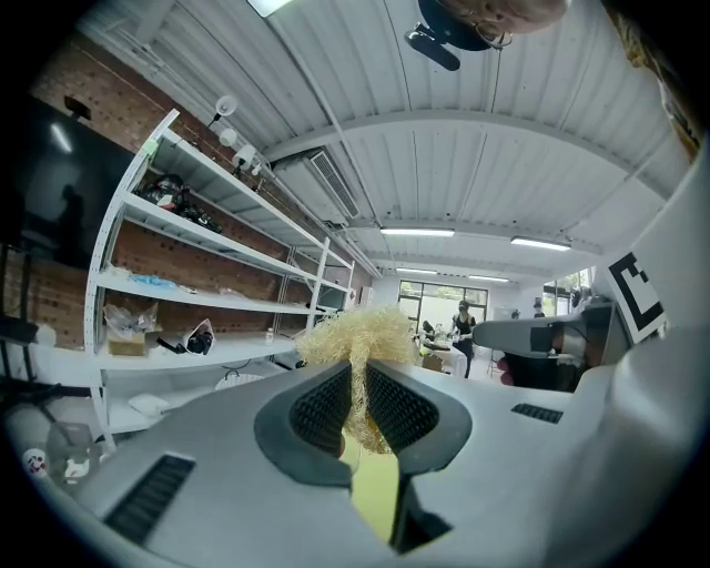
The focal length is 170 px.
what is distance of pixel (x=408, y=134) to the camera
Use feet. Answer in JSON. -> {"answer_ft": 4.5}
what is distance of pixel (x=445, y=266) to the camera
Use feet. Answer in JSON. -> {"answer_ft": 14.7}
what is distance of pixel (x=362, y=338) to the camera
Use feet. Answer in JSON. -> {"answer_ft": 0.3}
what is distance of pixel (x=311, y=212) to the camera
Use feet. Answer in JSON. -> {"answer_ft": 8.6}
